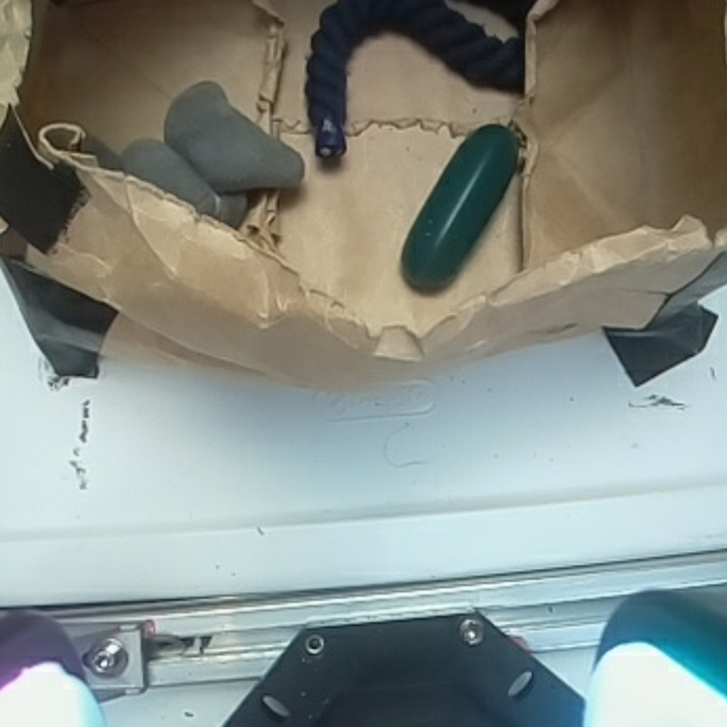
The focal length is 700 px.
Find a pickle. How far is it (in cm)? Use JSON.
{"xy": [459, 204], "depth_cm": 27.0}
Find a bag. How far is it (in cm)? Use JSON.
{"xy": [305, 330], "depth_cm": 15.9}
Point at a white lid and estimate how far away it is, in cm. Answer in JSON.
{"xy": [370, 480], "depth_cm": 28.1}
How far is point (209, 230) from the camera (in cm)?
16.1
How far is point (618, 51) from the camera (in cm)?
28.2
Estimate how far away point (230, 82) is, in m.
0.291
